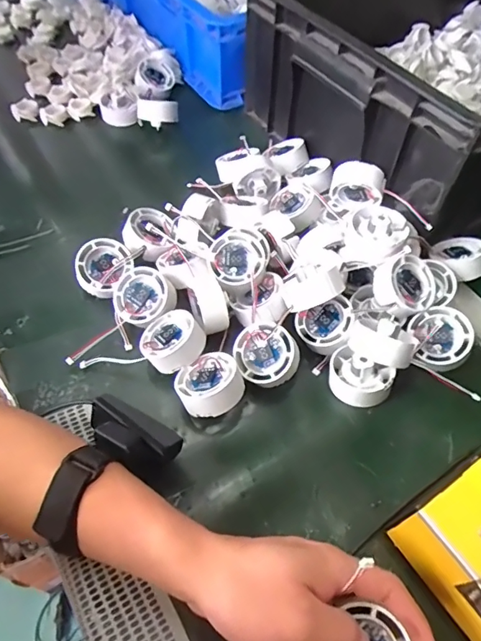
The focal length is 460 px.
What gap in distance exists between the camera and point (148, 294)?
1.412 ft

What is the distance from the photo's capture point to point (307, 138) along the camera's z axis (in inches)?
21.98

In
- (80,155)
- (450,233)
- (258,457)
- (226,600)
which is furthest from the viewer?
(80,155)

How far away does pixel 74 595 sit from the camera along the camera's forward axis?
0.302 m

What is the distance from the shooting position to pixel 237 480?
0.367 m

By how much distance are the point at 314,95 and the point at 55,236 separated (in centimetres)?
33.4

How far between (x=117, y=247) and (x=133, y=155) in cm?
28.8

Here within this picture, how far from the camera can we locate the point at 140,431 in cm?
32.3

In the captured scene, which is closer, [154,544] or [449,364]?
[154,544]

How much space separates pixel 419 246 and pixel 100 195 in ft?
1.692

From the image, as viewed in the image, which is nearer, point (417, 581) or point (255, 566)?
point (255, 566)

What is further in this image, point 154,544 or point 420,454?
point 420,454

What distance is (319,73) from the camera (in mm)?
475

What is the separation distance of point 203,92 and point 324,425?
50.7 centimetres

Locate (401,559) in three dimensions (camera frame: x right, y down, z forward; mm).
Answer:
(117, 174, 334)

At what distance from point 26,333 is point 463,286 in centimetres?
43.9

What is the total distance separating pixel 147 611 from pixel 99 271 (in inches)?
11.43

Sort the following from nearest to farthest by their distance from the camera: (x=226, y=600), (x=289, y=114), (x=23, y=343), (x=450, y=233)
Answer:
(x=226, y=600) → (x=23, y=343) → (x=450, y=233) → (x=289, y=114)

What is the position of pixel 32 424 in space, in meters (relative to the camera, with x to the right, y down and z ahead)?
(-0.146, 0.073, 0.321)

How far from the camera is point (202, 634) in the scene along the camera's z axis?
295 mm

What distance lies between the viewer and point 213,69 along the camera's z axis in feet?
2.032

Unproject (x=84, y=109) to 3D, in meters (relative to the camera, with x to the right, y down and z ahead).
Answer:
(-0.221, -0.300, 0.651)

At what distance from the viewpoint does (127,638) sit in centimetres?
29.7
